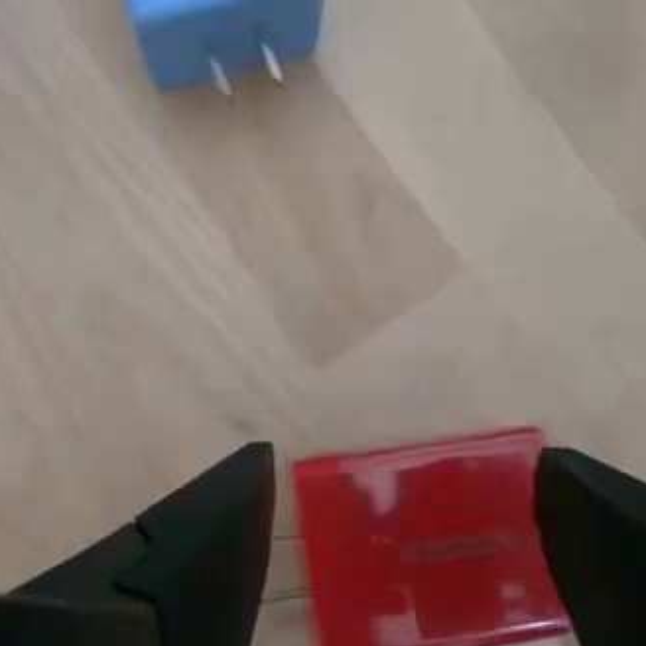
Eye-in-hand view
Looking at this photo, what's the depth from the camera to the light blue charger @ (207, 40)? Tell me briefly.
15.2 cm from the camera.
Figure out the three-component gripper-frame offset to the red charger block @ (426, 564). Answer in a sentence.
I'd say 0.9 cm to the right, 3.8 cm down and 2.1 cm forward.
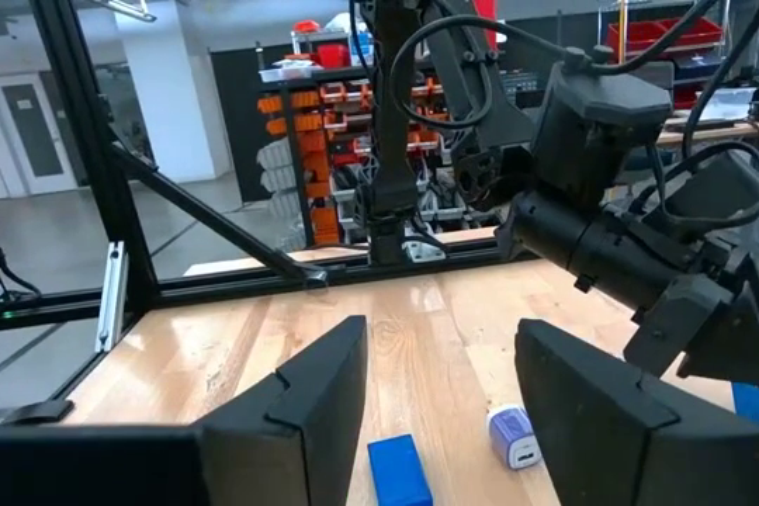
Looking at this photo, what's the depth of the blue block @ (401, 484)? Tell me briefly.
30.1 cm from the camera.
